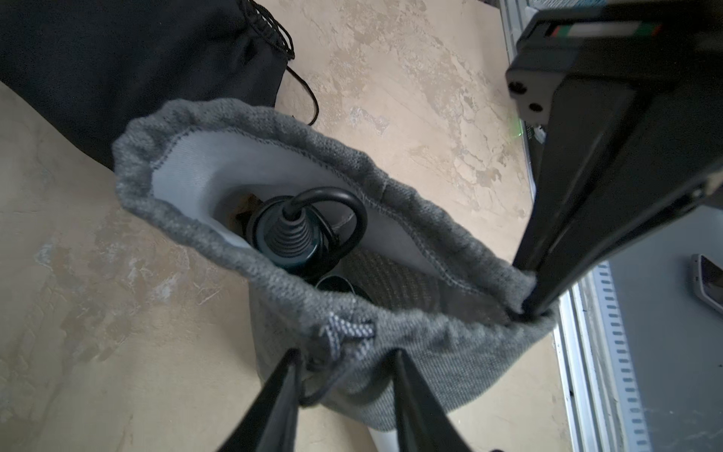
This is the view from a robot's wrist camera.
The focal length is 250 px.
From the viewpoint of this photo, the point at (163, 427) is 208 mm away.
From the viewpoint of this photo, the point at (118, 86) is 186 mm away.
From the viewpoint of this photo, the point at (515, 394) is 296 mm away.
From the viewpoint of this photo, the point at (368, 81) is 357 mm away.
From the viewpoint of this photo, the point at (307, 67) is 336 mm away.
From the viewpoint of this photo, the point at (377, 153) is 331 mm away.
